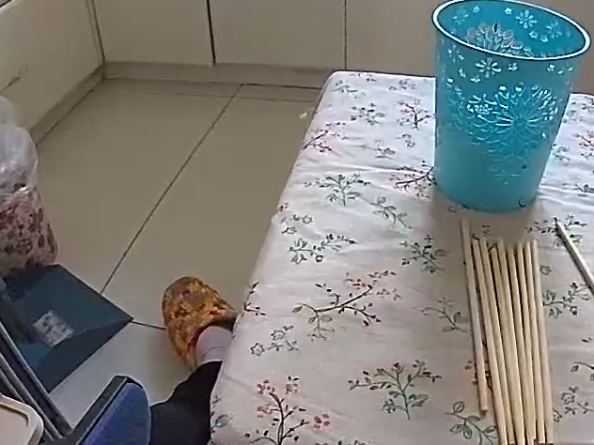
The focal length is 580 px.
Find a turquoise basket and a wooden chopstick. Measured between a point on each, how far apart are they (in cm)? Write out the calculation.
Turquoise basket: pixel (516, 85), depth ~ 42.1 cm
Wooden chopstick: pixel (563, 234), depth ~ 49.0 cm
Difference in the image plane ~ 12.7 cm
Depth difference = 49.0 - 42.1 = 6.9 cm
Straight-line distance = sqrt(difference in the image plane**2 + depth difference**2) = sqrt(12.7**2 + 6.9**2) = 14.5 cm
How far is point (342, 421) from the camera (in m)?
0.344
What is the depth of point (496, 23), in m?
0.511
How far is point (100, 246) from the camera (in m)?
1.090
